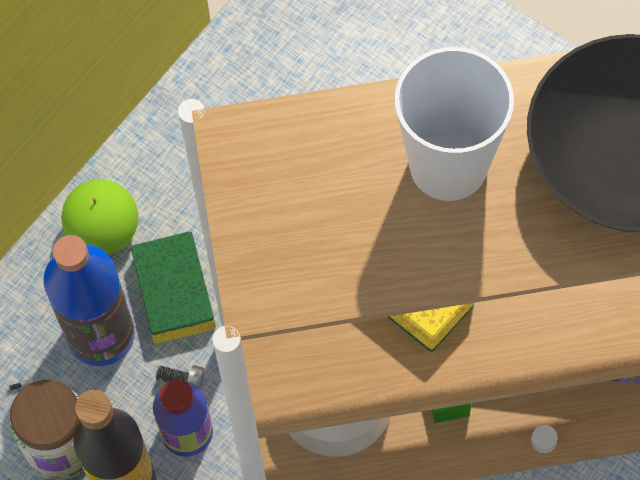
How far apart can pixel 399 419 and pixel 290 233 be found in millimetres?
477

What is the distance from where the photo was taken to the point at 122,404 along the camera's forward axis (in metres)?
1.86

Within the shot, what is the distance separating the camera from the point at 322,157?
4.703ft

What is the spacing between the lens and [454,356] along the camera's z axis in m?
1.62

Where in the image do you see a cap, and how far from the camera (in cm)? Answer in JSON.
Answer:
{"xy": [544, 439], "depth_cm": 181.6}

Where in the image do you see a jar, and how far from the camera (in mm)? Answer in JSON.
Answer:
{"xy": [47, 428], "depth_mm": 1745}

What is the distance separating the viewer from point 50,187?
2508 millimetres

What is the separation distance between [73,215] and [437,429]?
41.1 centimetres

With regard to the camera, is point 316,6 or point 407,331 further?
point 316,6

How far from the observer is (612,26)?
8.991ft

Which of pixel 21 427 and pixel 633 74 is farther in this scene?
pixel 21 427

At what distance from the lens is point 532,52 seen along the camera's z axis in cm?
200.6

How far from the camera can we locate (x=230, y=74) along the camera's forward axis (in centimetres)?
200.5

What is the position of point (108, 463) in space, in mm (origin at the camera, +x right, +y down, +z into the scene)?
(-186, 196, 1685)

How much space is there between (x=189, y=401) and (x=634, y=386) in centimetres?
43.5

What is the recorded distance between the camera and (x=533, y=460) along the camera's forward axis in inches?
71.74

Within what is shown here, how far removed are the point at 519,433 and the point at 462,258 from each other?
475 millimetres

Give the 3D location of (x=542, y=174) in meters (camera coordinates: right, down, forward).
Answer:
(0.160, -0.047, 1.376)

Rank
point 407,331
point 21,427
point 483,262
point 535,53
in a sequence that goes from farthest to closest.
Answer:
point 535,53 > point 21,427 > point 407,331 > point 483,262
